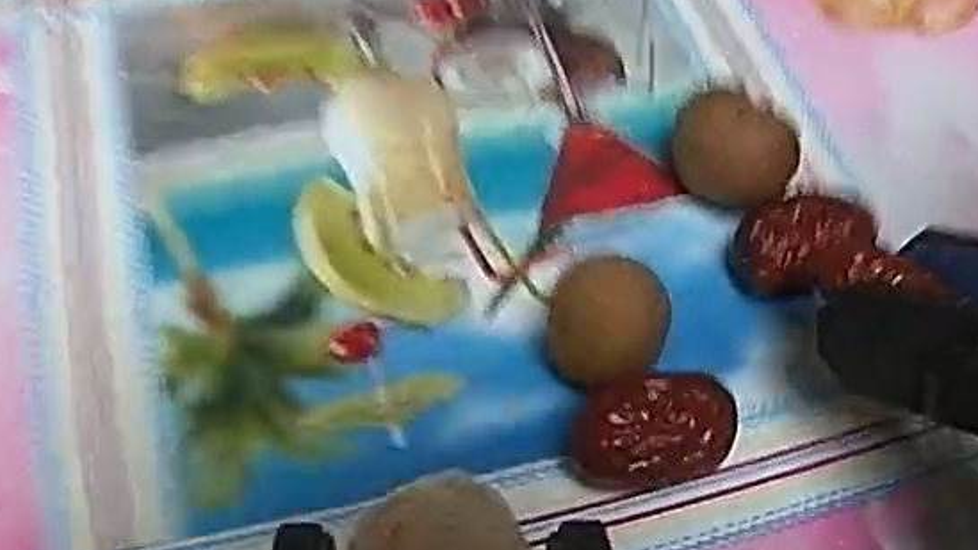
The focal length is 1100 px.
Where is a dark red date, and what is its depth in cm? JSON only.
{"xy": [656, 426], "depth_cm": 16.9}
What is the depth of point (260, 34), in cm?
23.4
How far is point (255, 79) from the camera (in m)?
0.226
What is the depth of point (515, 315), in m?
0.195
